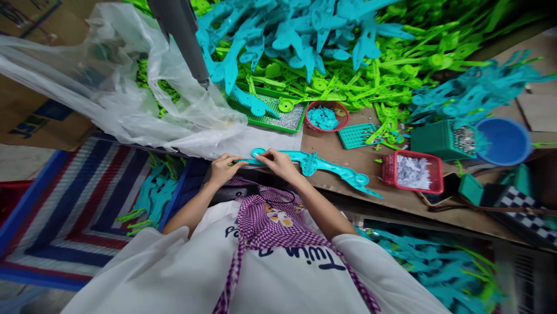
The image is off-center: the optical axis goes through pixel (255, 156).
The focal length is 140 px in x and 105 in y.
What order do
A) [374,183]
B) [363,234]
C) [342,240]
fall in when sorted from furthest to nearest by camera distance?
[363,234] → [374,183] → [342,240]

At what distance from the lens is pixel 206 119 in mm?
326

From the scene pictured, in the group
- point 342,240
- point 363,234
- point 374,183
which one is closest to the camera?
point 342,240

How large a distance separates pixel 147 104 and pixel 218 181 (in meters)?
0.294

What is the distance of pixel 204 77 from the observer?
0.936 ft

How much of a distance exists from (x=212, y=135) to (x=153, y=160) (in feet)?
3.056

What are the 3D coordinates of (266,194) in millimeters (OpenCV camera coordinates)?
(38, 174, 479)

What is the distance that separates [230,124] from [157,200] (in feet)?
3.007

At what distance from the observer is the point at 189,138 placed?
304 mm

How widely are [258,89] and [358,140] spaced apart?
1.260 feet

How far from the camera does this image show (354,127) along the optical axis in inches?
17.98

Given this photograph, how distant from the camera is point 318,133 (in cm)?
45.0

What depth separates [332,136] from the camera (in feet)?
1.485

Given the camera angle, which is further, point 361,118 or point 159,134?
point 361,118

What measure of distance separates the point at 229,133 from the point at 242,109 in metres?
0.154

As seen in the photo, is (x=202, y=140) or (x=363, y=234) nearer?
(x=202, y=140)

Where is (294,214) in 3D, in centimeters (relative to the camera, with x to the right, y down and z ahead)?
(13.4, 26.3, 47.6)

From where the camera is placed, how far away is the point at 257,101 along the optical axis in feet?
1.282

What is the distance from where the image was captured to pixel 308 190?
328mm

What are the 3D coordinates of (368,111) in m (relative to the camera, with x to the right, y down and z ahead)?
(0.394, -0.207, 0.481)

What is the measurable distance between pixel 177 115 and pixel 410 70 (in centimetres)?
70.1

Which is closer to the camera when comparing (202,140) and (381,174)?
(202,140)

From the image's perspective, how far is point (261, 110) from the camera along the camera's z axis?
39.5 centimetres
